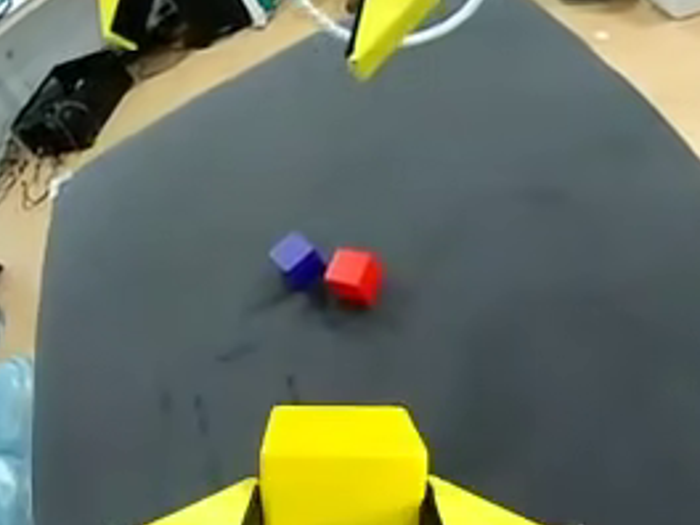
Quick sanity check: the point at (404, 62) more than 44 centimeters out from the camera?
Yes
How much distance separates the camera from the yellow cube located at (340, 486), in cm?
The depth is 9.8 centimeters.
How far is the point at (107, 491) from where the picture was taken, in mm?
Roughly 428 millimeters.
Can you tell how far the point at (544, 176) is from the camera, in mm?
449 millimeters or so.
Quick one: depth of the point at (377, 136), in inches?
It's roughly 21.5 inches from the lens.
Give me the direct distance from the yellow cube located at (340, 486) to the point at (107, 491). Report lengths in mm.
Approximately 423 millimeters.
